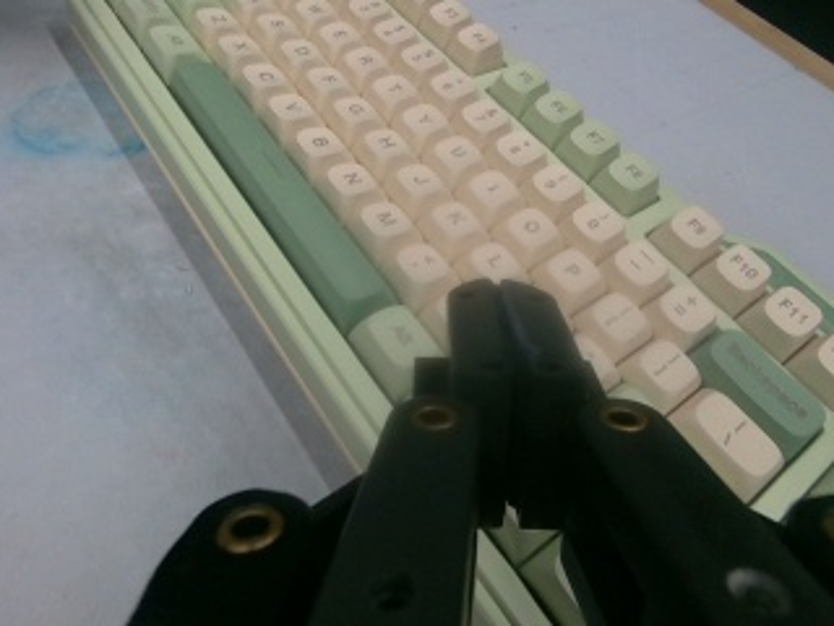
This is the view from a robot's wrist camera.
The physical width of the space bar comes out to 16 millimeters.
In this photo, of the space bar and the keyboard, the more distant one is the keyboard.
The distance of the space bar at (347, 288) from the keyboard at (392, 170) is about 51 millimeters.
